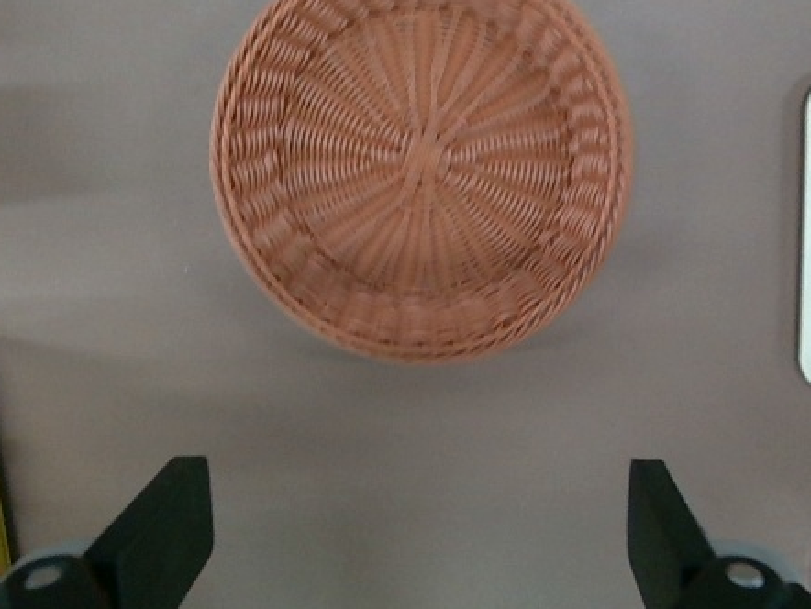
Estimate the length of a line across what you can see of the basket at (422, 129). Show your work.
Real size ≈ 28.7 cm
Edges: (243, 44), (602, 259)
Size in pixels = sqrt((602 - 243)^2 + (259 - 44)^2) = 418 px
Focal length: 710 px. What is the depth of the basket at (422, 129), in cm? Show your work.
Distance from the camera = focal length * real size / size in pixels = 710 * 28.7 / 418 = 48.7 cm
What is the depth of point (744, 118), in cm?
54.8
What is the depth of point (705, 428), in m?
0.598
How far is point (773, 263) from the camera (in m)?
0.571
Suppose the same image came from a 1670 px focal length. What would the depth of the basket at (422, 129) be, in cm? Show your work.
Distance from the camera = focal length * real size / size in pixels = 1670 * 28.7 / 418 = 114.7 cm
